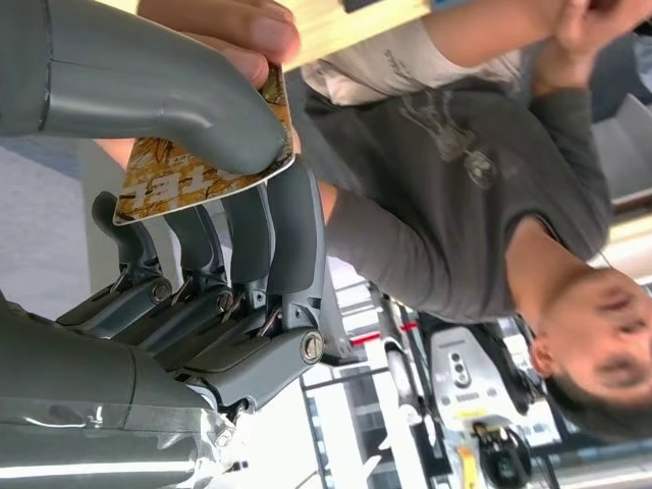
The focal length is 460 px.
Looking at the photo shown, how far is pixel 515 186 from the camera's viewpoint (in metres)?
0.73

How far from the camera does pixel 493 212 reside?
725 mm

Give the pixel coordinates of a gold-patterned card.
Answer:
(170,178)

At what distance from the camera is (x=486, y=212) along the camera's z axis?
0.73m

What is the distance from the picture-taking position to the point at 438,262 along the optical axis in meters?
0.72
